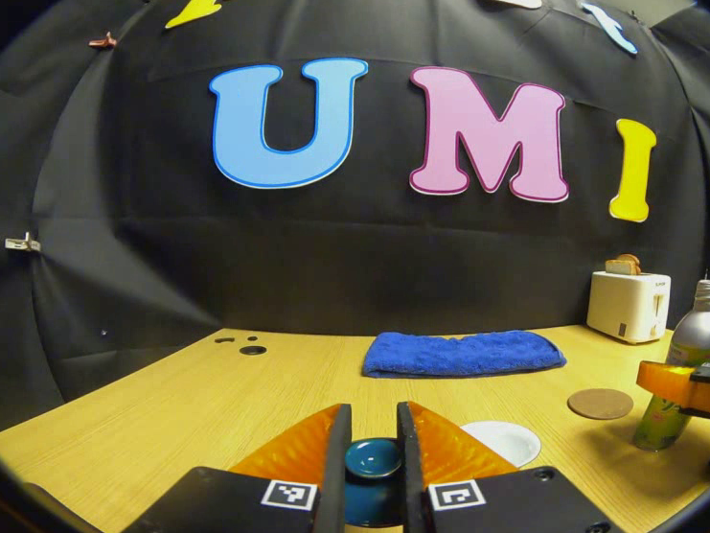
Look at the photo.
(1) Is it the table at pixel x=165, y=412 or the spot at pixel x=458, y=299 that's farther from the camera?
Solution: The spot at pixel x=458, y=299.
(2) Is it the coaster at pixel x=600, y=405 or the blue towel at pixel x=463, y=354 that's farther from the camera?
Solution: The blue towel.
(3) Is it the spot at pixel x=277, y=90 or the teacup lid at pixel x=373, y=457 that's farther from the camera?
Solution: The spot at pixel x=277, y=90.
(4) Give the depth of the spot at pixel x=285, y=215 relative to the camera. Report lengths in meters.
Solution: 0.605 m.
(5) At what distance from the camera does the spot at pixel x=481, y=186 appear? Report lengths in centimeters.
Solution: 59.2 cm.
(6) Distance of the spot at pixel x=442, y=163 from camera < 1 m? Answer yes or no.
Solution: Yes.
